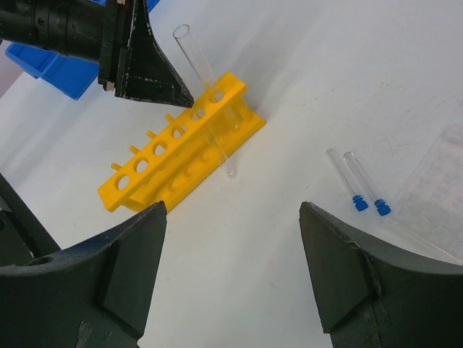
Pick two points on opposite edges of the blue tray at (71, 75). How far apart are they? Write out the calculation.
True size: about 16.3 cm
Opposite edges: (18, 64), (91, 82)
Size in the image = sqrt((91 - 18)^2 + (82 - 64)^2) = 75 px
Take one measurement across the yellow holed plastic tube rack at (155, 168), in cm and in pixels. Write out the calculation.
True size: about 21.7 cm
Opposite edges: (121, 205), (243, 94)
Size in the image = sqrt((243 - 121)^2 + (205 - 94)^2) = 165 px
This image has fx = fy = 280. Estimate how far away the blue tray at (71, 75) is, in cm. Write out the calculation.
Distance from the camera = focal length * true size / size in the image = 280 * 16.3 / 75 = 60.9 cm
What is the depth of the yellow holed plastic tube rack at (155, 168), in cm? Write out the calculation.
Distance from the camera = focal length * true size / size in the image = 280 * 21.7 / 165 = 36.8 cm
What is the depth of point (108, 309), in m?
0.08
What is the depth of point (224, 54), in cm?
51.2
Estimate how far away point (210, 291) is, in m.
0.36
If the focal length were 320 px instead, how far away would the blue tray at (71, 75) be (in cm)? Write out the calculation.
Distance from the camera = focal length * true size / size in the image = 320 * 16.3 / 75 = 69.5 cm
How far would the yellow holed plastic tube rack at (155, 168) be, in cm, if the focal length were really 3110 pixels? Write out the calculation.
Distance from the camera = focal length * true size / size in the image = 3110 * 21.7 / 165 = 409.0 cm
